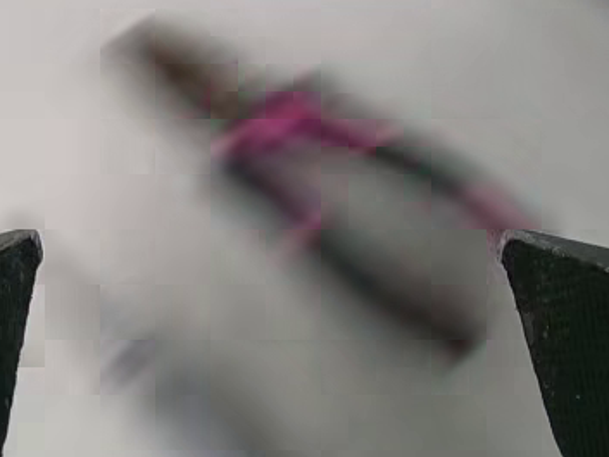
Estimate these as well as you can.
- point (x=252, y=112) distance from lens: 226 mm
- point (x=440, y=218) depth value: 216 mm
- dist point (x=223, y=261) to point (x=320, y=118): 60 mm
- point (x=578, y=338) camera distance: 89 mm
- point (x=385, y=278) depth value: 207 mm
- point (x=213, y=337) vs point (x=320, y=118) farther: Point (x=320, y=118)
